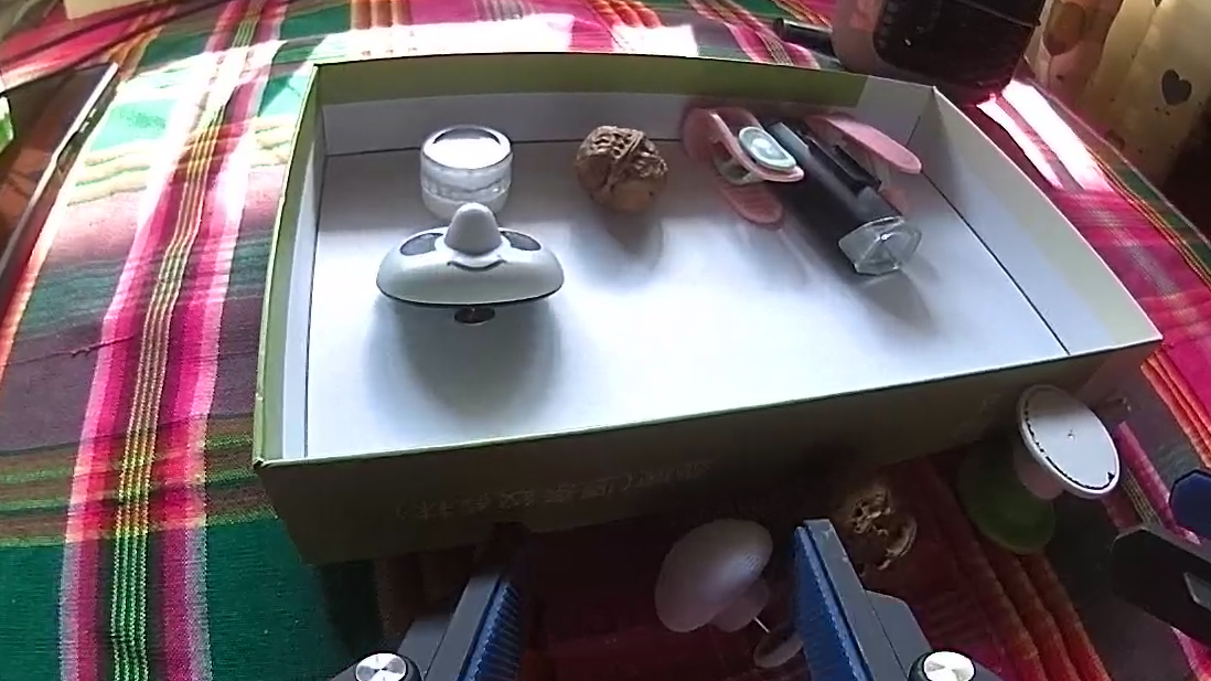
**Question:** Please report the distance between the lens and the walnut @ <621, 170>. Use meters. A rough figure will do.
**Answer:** Roughly 0.19 m.

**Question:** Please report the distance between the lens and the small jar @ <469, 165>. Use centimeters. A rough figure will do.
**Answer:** Around 18 cm.

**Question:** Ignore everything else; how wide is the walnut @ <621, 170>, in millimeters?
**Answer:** Just about 27 mm.

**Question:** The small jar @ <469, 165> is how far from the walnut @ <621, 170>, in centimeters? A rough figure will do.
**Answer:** The distance is about 4 cm.

